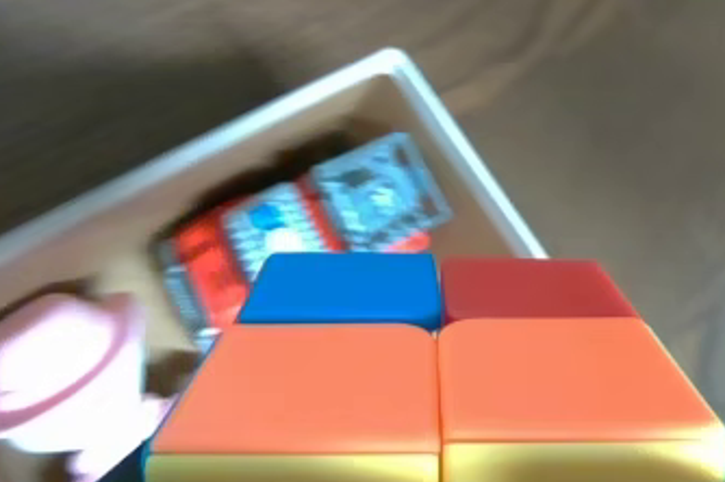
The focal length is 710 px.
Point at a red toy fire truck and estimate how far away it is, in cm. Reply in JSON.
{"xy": [363, 205], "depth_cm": 26.1}
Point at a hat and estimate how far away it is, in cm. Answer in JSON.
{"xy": [48, 348], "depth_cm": 22.8}
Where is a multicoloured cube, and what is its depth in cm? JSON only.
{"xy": [513, 439], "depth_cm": 6.0}
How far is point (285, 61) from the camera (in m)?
0.359
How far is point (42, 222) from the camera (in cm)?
19.9
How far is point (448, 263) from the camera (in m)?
0.098
